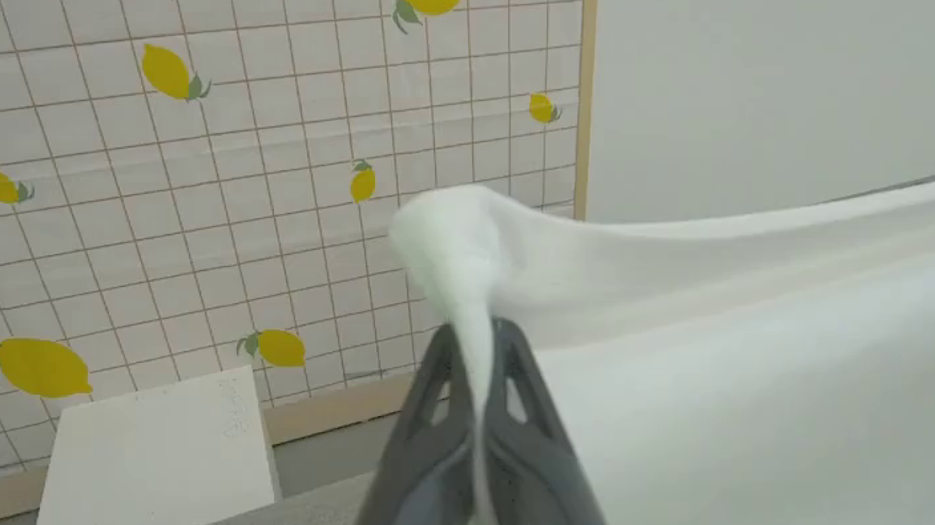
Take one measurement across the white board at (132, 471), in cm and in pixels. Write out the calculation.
True size ≈ 22.8 cm
Opposite edges: (44, 493), (265, 439)
Size in the image = sqrt((265 - 44)^2 + (493 - 439)^2) = 228 px
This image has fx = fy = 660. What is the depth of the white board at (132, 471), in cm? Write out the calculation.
Depth = focal length * true size / size in the image = 660 * 22.8 / 228 = 66.0 cm
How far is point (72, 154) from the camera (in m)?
0.650
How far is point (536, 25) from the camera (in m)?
0.762
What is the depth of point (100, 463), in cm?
70.0
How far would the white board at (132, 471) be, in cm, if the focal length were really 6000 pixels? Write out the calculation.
Depth = focal length * true size / size in the image = 6000 * 22.8 / 228 = 600.0 cm
